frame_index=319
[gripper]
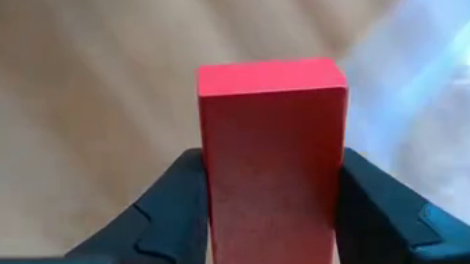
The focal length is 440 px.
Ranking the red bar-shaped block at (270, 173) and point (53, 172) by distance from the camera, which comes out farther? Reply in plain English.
It's point (53, 172).
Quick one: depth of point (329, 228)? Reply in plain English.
I'd say 10.1 centimeters.
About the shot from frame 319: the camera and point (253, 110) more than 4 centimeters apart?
Yes.
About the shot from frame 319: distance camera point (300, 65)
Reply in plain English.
Maybe 9.5 centimeters.
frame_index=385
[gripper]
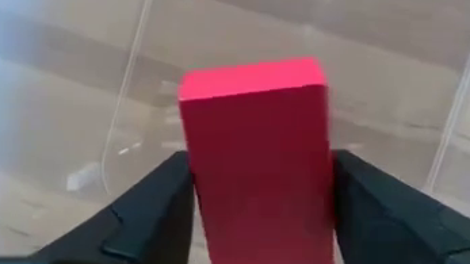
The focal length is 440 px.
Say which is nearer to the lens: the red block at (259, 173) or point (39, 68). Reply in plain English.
Looks like the red block at (259, 173).
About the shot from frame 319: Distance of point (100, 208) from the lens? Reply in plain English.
Roughly 20.6 centimeters from the viewpoint.
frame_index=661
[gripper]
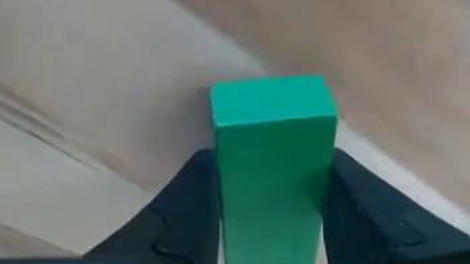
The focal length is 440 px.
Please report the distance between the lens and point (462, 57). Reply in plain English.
About 10.1 centimeters from the camera.
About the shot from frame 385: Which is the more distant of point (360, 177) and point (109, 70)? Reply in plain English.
That would be point (109, 70).
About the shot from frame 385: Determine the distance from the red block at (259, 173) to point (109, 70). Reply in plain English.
9.7 centimeters
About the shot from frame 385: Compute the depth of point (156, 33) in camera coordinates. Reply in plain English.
It's roughly 16.3 centimeters from the lens.
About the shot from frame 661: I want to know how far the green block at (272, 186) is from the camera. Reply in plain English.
Maybe 9.6 centimeters.
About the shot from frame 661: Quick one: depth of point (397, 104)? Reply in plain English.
Estimated at 10.9 centimeters.
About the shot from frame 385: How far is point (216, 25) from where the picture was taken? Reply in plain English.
Estimated at 16.1 centimeters.
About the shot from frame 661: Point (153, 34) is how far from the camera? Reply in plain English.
9.2 centimeters, roughly.
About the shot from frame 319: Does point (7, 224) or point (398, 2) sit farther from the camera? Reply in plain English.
Point (398, 2) is more distant.
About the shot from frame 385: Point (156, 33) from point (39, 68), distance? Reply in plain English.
Somewhere around 4.8 centimeters.
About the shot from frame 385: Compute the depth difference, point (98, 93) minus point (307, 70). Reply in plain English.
7.8 centimeters more distance.
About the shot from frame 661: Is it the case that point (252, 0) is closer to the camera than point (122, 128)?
Yes.
